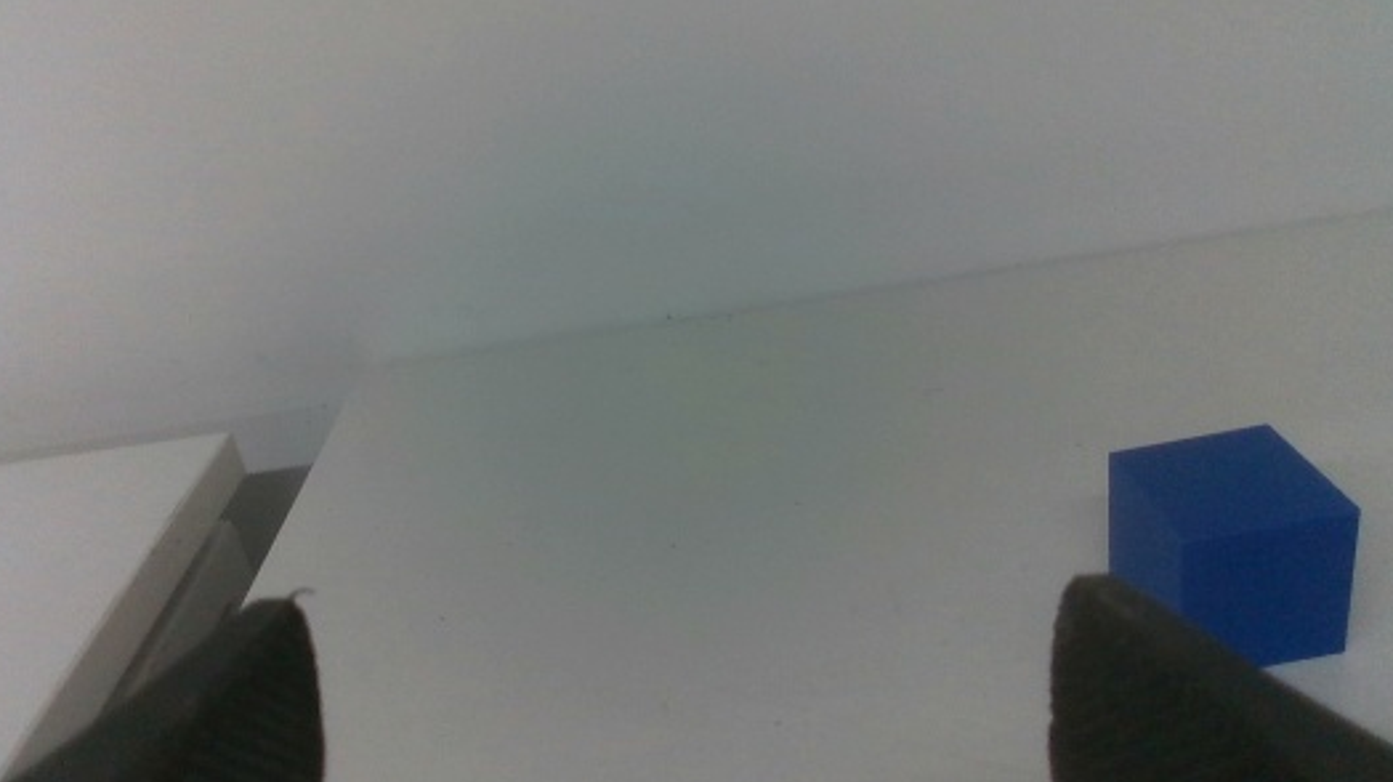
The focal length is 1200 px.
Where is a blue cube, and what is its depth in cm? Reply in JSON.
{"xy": [1234, 522], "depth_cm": 33.6}
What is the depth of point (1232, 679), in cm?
9.3
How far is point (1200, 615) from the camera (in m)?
0.345
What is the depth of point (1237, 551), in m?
0.336
